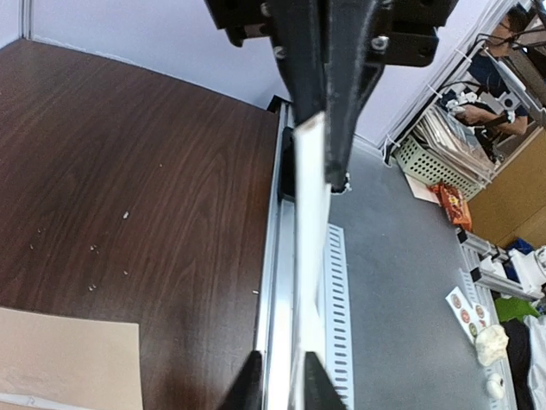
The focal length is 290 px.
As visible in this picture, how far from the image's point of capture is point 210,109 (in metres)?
0.531

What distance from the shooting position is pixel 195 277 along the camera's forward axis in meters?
0.316

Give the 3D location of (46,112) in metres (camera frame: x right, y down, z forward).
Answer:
(-0.373, -0.154, 0.362)

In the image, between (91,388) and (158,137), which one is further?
(158,137)

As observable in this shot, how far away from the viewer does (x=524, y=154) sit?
1.967 metres

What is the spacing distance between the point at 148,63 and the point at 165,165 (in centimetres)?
34.2

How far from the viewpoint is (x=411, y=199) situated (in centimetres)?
62.3

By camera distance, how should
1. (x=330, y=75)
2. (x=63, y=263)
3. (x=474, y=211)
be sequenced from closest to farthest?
(x=330, y=75)
(x=63, y=263)
(x=474, y=211)

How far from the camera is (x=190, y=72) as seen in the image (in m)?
0.590

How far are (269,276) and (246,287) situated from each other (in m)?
0.036

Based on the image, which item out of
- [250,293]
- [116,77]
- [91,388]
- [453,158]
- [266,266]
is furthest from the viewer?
[453,158]

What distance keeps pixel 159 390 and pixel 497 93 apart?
34.21 inches

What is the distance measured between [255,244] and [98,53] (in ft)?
1.864

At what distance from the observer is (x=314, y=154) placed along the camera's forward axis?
6.5 centimetres

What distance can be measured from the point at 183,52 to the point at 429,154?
61.6cm

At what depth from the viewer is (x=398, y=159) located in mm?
696

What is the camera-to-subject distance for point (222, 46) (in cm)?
54.8

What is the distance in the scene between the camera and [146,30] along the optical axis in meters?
0.524

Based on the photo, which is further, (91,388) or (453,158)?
(453,158)

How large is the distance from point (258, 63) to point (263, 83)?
48 mm

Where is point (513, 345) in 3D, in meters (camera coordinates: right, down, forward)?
(0.680, 0.394, 0.557)

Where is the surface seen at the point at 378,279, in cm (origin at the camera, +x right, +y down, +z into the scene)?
(16.5, 11.6, 42.5)
